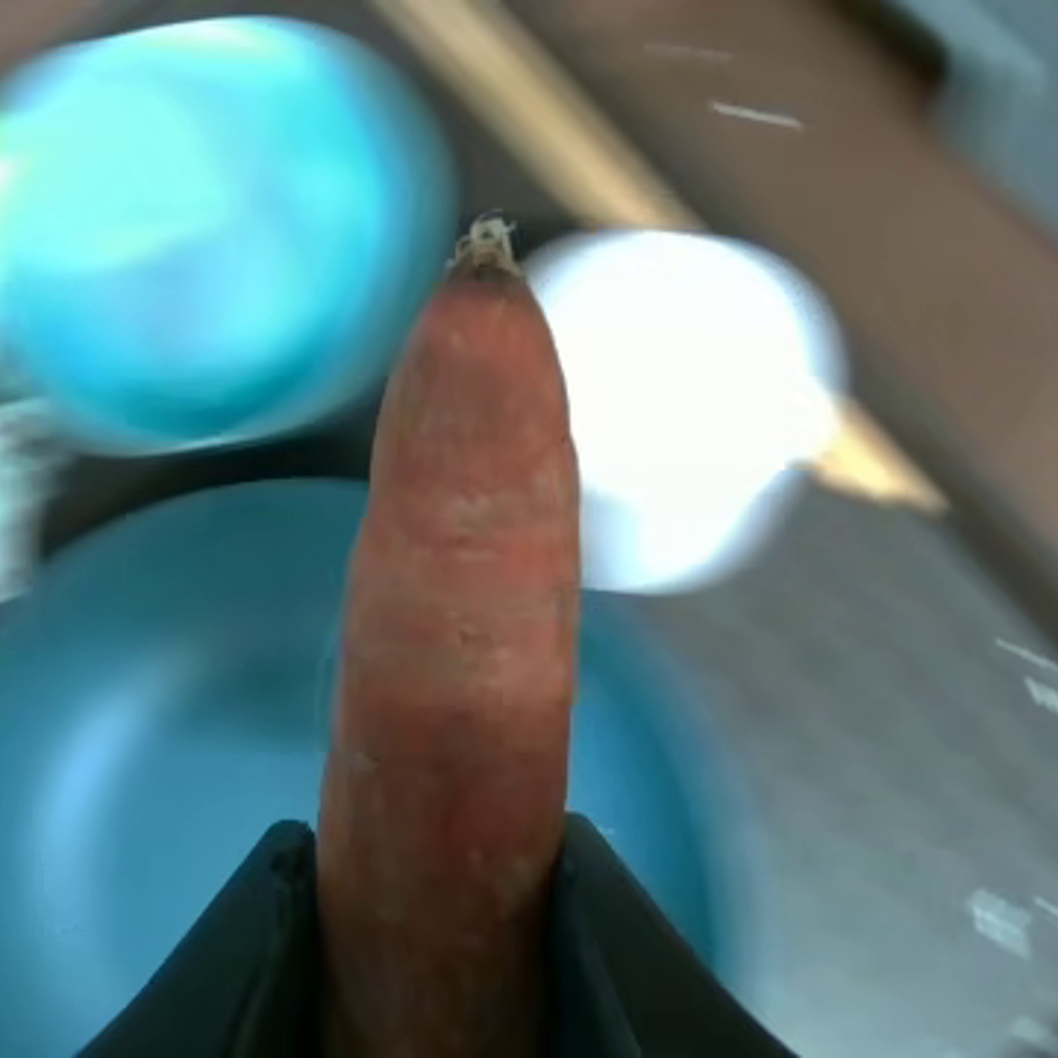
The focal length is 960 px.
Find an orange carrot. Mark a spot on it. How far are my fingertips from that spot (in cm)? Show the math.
Where the fingertips would meet: at (405, 869), depth ≈ 9.5 cm
Orange carrot: at (445, 777), depth ≈ 7.3 cm
Forward = object depth − fingertip depth = 7.3 − 9.5 = -2.2 cm
Right of the fingertips ≈ 0.3 cm
Down from the fingertips ≈ -1.5 cm
Straight-line distance = √(forward² + right² + down²) = √((-2.2)² + 0.3² + (-1.5)²) = 2.7 cm
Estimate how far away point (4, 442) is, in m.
0.286
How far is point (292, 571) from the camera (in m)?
0.250
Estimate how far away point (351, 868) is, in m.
0.076
